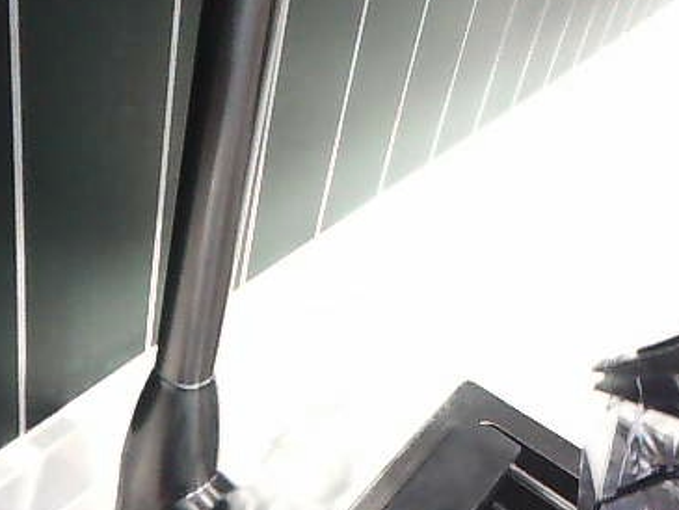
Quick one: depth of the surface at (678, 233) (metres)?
About 0.769 metres.

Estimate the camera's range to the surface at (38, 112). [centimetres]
Around 30.1 centimetres.

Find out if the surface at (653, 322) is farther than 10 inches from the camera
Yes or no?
Yes

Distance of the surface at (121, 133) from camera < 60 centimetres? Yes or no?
Yes

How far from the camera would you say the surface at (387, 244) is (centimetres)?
The depth is 63.4 centimetres.

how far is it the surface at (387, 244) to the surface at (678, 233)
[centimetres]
Estimated: 30.0 centimetres.

